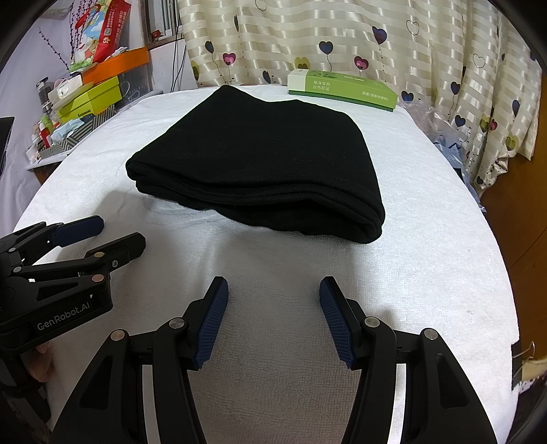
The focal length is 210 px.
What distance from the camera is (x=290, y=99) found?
1.176ft

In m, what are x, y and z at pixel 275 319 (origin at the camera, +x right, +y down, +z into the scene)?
(0.002, 0.050, 0.110)

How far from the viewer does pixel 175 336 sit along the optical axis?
67 mm

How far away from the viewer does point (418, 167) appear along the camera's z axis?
0.691 feet

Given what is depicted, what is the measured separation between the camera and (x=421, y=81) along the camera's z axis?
1.355 feet

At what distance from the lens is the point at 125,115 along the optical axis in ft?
1.275

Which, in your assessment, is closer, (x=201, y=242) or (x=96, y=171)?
(x=201, y=242)

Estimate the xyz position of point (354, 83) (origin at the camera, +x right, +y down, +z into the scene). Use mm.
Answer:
(171, -300, 332)

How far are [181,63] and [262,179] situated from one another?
0.795 metres

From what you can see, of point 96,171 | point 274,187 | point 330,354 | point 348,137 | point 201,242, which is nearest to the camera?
point 330,354

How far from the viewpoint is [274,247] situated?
141mm

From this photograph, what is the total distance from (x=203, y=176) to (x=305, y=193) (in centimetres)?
6.6

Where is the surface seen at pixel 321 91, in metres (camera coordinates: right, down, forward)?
(0.104, -0.286, 0.357)

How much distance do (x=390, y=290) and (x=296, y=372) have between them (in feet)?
0.255

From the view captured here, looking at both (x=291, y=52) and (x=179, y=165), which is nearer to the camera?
(x=179, y=165)

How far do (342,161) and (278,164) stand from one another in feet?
0.155

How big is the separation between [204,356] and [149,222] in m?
0.128

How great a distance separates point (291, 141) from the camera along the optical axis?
159 mm

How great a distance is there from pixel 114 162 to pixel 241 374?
1.000ft

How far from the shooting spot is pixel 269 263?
0.439 feet

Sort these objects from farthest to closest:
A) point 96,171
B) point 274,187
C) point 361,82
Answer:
1. point 361,82
2. point 96,171
3. point 274,187

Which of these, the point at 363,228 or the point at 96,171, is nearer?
the point at 363,228

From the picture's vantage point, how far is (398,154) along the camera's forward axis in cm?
22.7
